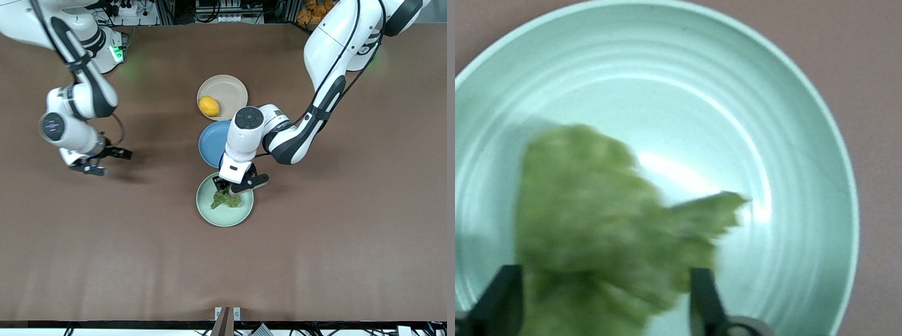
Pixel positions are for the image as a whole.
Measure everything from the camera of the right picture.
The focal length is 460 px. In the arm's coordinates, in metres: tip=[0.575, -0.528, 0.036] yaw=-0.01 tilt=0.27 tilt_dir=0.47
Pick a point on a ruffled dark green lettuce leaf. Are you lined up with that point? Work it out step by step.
Ruffled dark green lettuce leaf: at (594, 273)
Going straight down, the gripper lands at: (597, 285)
Gap right in the image ≈ 0.000 m
Gap up in the image ≈ 0.005 m
Image right, in the arm's axes = (cos(yaw), sin(yaw)) = (cos(-0.01), sin(-0.01)) = (1.000, -0.010)
Image up, in the arm's axes = (-sin(yaw), cos(yaw)) = (0.010, 1.000)
Move = gap right × image right + gap up × image up = 0.000 × (1.000, -0.010) + 0.005 × (0.010, 1.000) = (0.000, 0.005) m
Target = tip + move = (0.575, -0.528) + (0.000, 0.005) = (0.575, -0.523) m
Distance to move = √(0.000² + 0.005²) = 0.005 m
Lined up (within 0.02 m)? 0.005 < 0.02, so yes
